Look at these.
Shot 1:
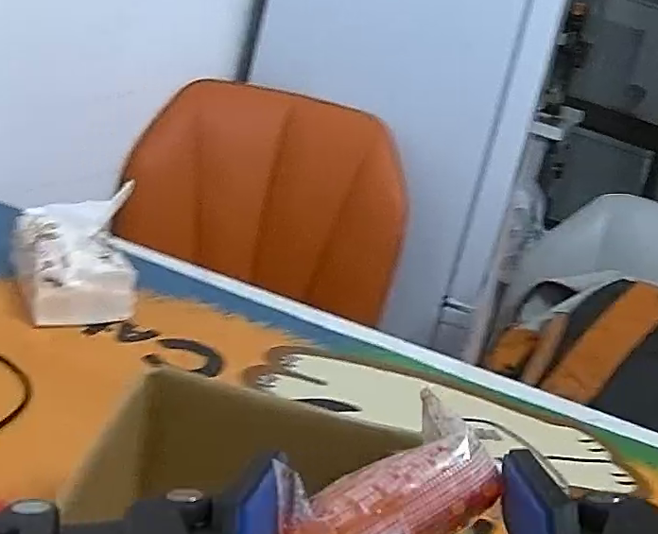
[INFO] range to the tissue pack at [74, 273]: 536mm.
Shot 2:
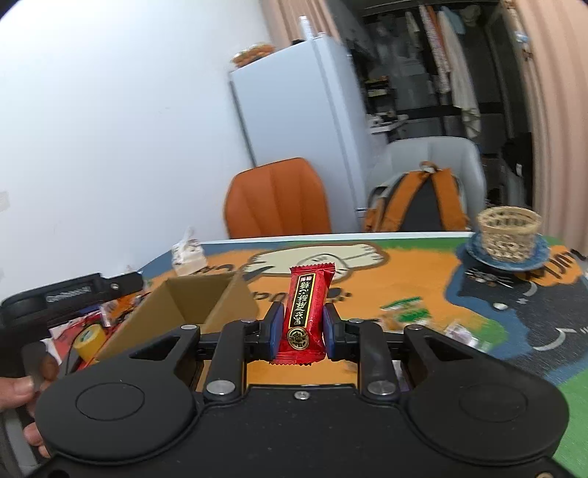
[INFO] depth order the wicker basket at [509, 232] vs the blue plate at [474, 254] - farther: The blue plate.
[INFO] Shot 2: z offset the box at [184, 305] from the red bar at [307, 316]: 304mm.
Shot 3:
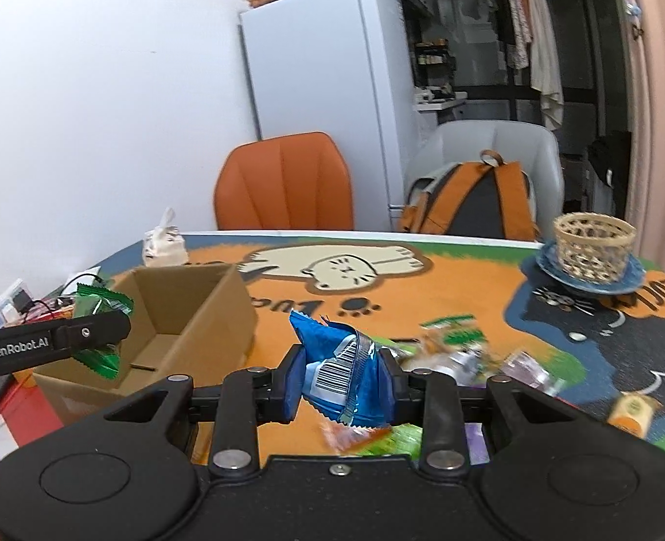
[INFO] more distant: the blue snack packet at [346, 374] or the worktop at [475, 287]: The worktop.
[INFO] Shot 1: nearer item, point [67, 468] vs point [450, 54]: Point [67, 468].
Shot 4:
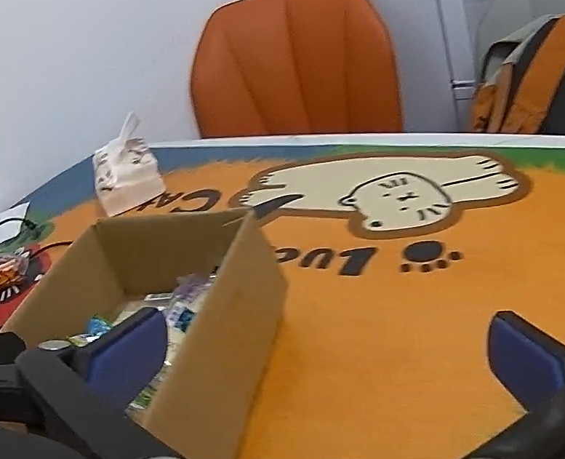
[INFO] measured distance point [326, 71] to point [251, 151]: 503mm.
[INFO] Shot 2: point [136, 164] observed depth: 829mm.
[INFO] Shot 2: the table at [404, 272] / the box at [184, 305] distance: 381mm.
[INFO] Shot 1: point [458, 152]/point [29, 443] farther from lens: Point [458, 152].
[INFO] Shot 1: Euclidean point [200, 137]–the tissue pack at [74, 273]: 636mm.
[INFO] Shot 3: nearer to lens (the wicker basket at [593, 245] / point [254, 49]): The wicker basket at [593, 245].
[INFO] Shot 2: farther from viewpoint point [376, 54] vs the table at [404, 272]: Point [376, 54].
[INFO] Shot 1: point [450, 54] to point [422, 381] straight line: 727mm.
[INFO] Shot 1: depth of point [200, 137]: 1135mm.
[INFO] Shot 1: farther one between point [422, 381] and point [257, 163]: Point [257, 163].
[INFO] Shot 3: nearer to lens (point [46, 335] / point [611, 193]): Point [46, 335].
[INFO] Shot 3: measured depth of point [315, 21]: 1019mm.
